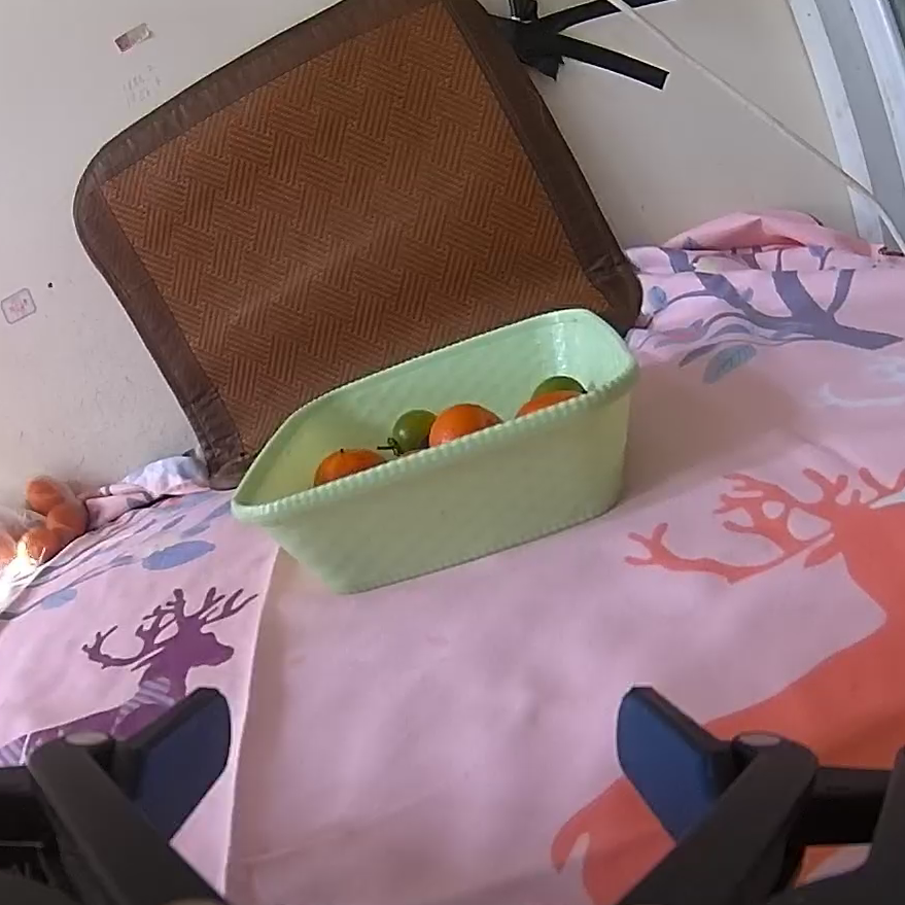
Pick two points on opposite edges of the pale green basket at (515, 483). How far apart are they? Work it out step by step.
Actual span ≈ 14.4 cm
Edge pixels: (253, 523), (629, 395)
Span in the image = √((629 - 253)² + (523 - 395)²) = 397 px
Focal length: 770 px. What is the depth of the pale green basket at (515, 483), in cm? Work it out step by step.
Depth = focal length · actual span / span in the image = 770 · 14.4 / 397 = 27.9 cm
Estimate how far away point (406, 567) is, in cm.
29.8
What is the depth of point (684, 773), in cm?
10.8
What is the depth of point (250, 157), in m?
0.544
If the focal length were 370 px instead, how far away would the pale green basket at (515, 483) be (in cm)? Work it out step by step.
Depth = focal length · actual span / span in the image = 370 · 14.4 / 397 = 13.4 cm
